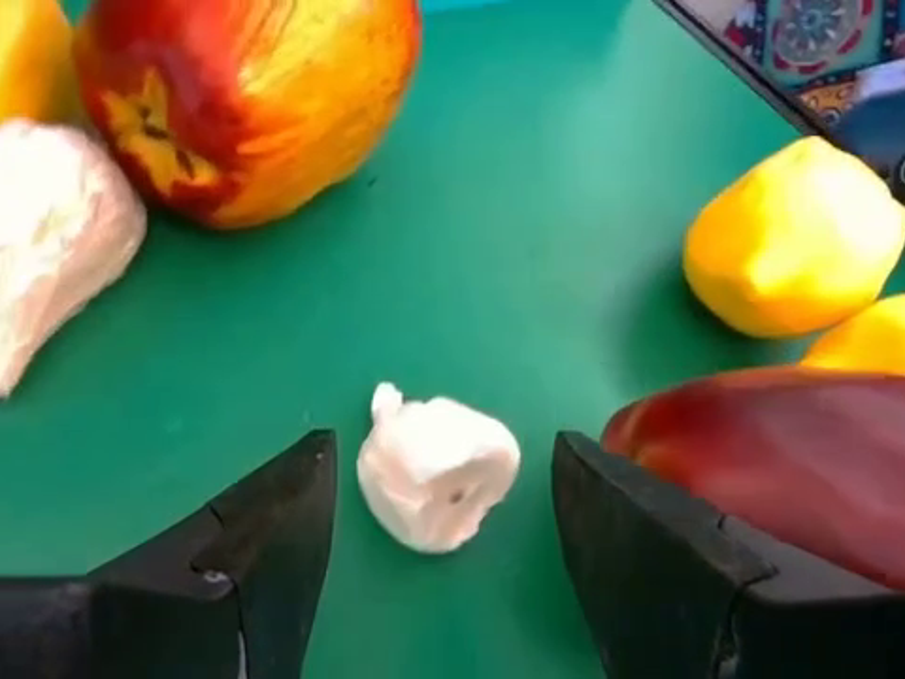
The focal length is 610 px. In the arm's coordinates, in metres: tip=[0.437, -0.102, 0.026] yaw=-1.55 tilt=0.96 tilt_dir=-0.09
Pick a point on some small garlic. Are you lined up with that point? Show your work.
Small garlic: at (434, 470)
Going straight down, the gripper lands at: (437, 476)
Gap right in the image ≈ -0.001 m
Gap up in the image ≈ 0.001 m
Image right, in the arm's axes = (cos(yaw), sin(yaw)) = (cos(-1.55), sin(-1.55)) = (0.021, -1.000)
Image up, in the arm's axes = (-sin(yaw), cos(yaw)) = (1.000, 0.021)
Move = gap right × image right + gap up × image up = -0.001 × (0.021, -1.000) + 0.001 × (1.000, 0.021) = (0.001, 0.001) m
Target = tip + move = (0.437, -0.102) + (0.001, 0.001) = (0.438, -0.101) m
Distance to move = √(0.001² + 0.001²) = 0.001 m
Lined up (within 0.02 m)? 0.001 < 0.02, so yes
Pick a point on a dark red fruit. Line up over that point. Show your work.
Dark red fruit: at (822, 463)
Going straight down, the gripper lands at: (437, 476)
Gap right in the image ≈ 0.057 m
Gap up in the image ≈ -0.006 m (as if seen from straight overhead; perspective puts the point's pixel above the landing spot)
Image right, in the arm's axes = (cos(yaw), sin(yaw)) = (cos(-1.55), sin(-1.55)) = (0.021, -1.000)
Image up, in the arm's axes = (-sin(yaw), cos(yaw)) = (1.000, 0.021)
Move = gap right × image right + gap up × image up = 0.057 × (0.021, -1.000) + (-0.006) × (1.000, 0.021) = (-0.005, -0.057) m
Target = tip + move = (0.437, -0.102) + (-0.005, -0.057) = (0.432, -0.159) m
Distance to move = √((-0.005)² + (-0.057)²) = 0.057 m
Lined up before the move (within 0.02 m)? 0.057 ≥ 0.02, so no
